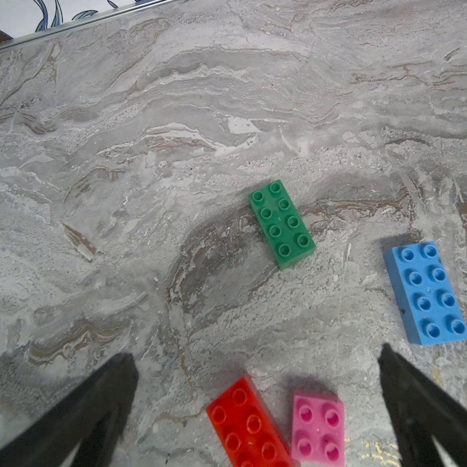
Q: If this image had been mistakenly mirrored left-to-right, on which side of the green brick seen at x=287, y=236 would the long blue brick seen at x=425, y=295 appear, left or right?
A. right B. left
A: B
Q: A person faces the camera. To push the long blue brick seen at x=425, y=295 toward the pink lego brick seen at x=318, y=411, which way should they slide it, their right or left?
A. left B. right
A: B
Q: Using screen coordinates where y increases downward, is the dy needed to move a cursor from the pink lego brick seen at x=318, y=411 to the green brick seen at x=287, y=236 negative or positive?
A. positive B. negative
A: B
